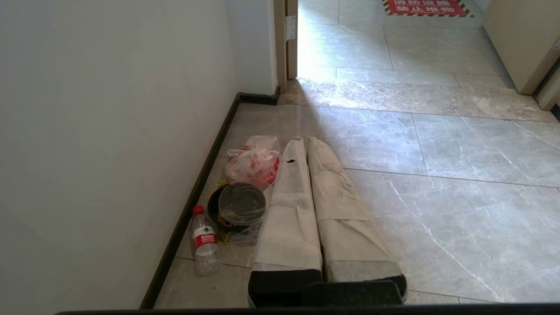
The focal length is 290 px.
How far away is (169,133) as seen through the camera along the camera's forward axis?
75.2cm

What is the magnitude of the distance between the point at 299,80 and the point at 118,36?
1.04 m

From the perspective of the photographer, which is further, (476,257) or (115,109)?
(476,257)

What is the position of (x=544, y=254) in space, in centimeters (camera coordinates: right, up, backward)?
(73.4, -25.5, -79.1)

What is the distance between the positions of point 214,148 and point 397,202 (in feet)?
2.22

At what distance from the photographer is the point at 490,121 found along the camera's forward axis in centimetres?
119.3

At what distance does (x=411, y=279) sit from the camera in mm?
759

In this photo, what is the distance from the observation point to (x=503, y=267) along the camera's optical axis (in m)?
0.77

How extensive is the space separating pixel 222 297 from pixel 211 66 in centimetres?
73.1

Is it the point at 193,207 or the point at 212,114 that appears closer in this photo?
the point at 193,207

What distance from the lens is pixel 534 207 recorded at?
2.939 ft

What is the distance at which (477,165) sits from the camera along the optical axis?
102.7cm

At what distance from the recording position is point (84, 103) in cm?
47.5

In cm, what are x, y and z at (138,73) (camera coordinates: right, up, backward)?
(-30.1, 19.1, -60.7)

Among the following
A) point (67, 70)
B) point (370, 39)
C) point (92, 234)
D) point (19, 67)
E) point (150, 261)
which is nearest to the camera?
point (19, 67)

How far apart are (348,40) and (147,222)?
1641 mm

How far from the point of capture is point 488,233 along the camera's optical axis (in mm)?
839

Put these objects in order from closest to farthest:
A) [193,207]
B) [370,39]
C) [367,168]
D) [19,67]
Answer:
[19,67]
[193,207]
[367,168]
[370,39]

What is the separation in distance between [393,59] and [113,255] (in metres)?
1.62

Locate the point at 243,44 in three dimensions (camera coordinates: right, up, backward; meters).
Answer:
(-0.149, 0.480, -1.156)

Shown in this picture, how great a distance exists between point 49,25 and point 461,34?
2.16m

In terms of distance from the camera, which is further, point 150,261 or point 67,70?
point 150,261

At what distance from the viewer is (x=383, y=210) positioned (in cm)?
91.0
